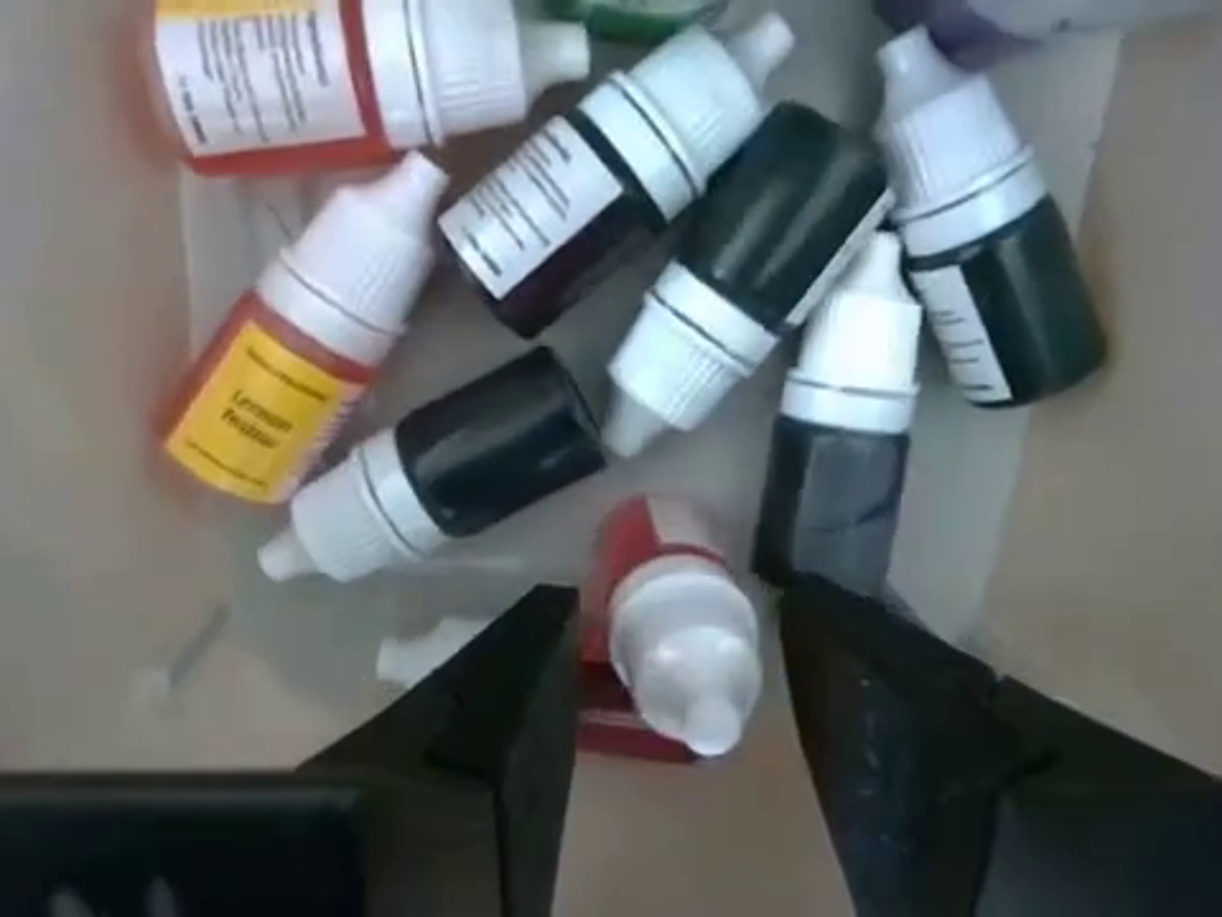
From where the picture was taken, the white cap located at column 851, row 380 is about 10.4 cm away.
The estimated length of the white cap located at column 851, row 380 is 2.4 cm.
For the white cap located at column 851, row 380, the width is 1.3 cm.
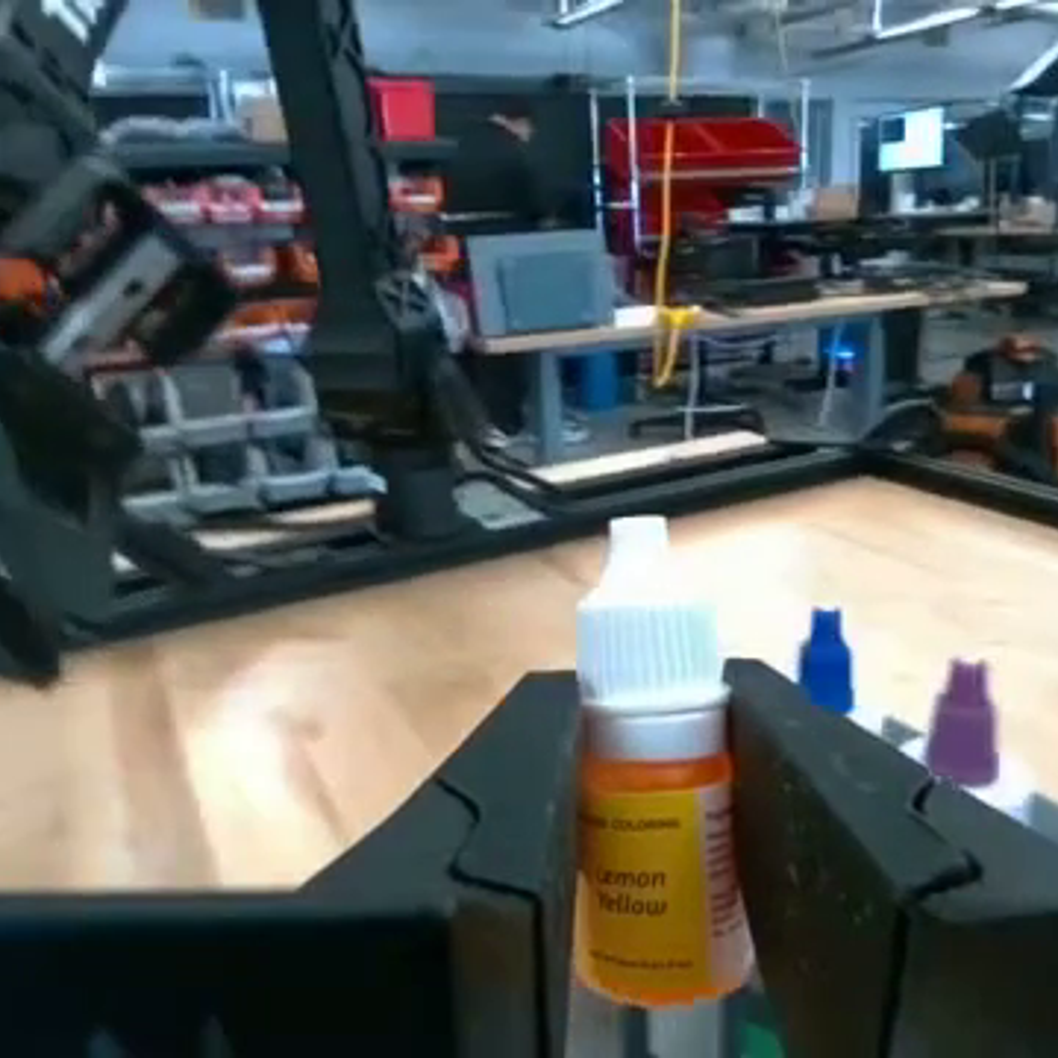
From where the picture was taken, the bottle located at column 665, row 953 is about 9.4 cm away.
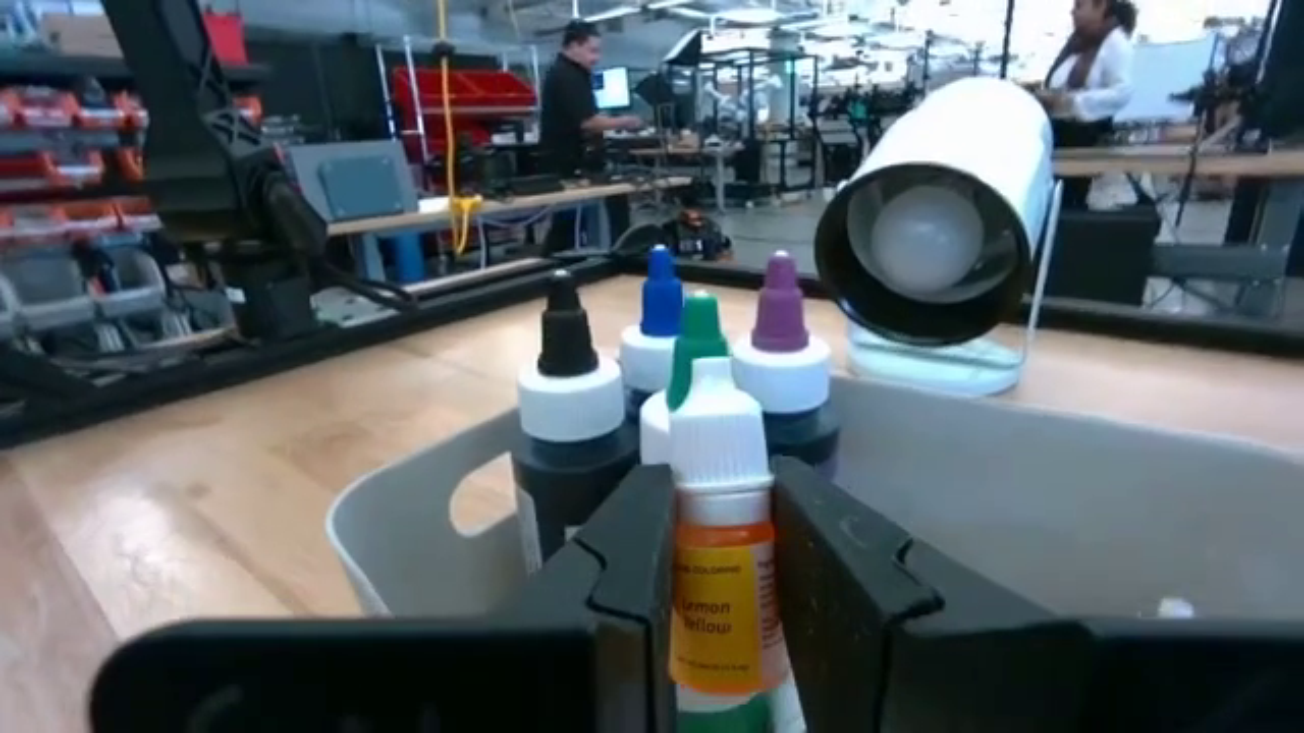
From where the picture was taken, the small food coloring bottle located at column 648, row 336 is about 19.7 cm away.
